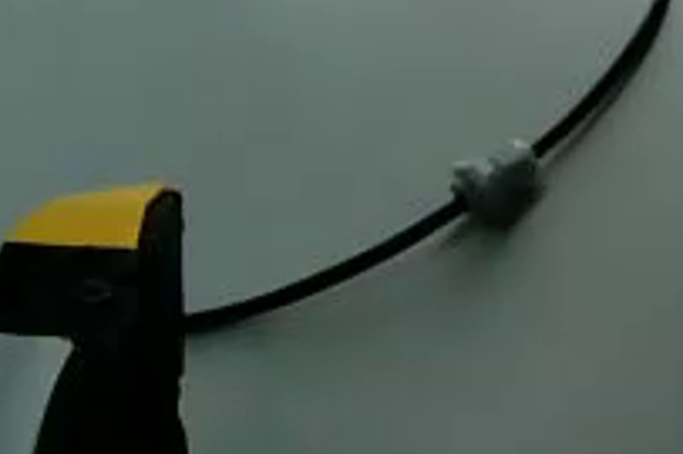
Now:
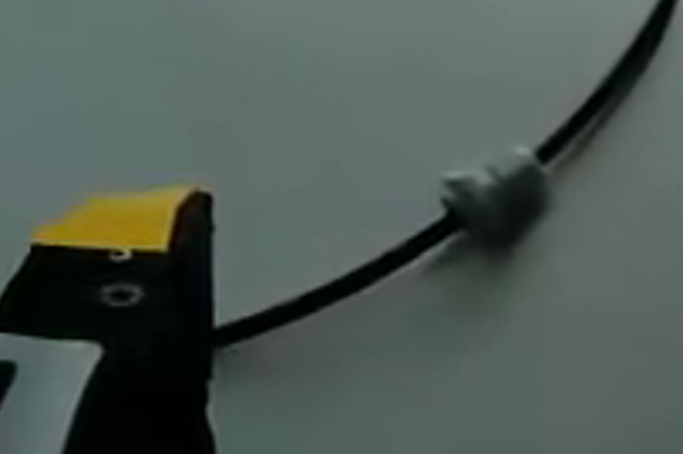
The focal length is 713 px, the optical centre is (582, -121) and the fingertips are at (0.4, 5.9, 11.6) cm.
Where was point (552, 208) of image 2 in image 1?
[547, 195]
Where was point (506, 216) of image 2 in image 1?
[505, 202]
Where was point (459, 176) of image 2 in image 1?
[465, 166]
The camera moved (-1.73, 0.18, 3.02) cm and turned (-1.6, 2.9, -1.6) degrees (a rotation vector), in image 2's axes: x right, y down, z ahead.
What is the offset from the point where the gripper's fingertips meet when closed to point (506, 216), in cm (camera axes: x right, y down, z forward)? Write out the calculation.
In image 1: (505, 202)
Lens distortion: large, but it has little effect on this depth
With the camera's turn undone = (505, 202) rotated by (1.6, -2.9, 1.6) degrees = (461, 178)
Disparity in x = 461 − 506 = -45 px
Pixels from centre = 461 − 582 = -121 px
Depth = (focal length × move right − pixels from centre × move ahead) / disparity = (713 × (-1.73) − (-121) × 3.02) / (-45) = (-1233.49 − (-365.42)) / (-45) = -868.07 / (-45) = 19.3 cm
Right of the camera ≈ -2.2 cm
Down from the camera ≈ 10.0 cm
Offset = (right, down, depth) − fingertips = (-2.2, 10.0, 19.3) − (0.4, 5.9, 11.6) = (-2.6, 4.1, 7.7) cm
Would the fingertips close on that exact spot? no
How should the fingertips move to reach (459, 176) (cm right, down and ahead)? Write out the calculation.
In image 1: (465, 166)
Lens distortion: large, but it has little effect on this depth
With the camera's turn undone = (465, 166) rotated by (1.6, -2.9, 1.6) degrees = (421, 142)
Disparity in x = 421 − 459 = -38 px
Pixels from centre = 421 − 582 = -161 px
Depth = (focal length × move right − pixels from centre × move ahead) / disparity = (713 × (-1.73) − (-161) × 3.02) / (-38) = (-1233.49 − (-486.22)) / (-38) = -747.27 / (-38) = 19.7 cm
Right of the camera ≈ -3.7 cm
Down from the camera ≈ 8.8 cm
Offset = (right, down, depth) − fingertips = (-3.7, 8.8, 19.7) − (0.4, 5.9, 11.6) = (-4.1, 2.9, 8.1) cm
Would the fingertips close on that exact spot? no
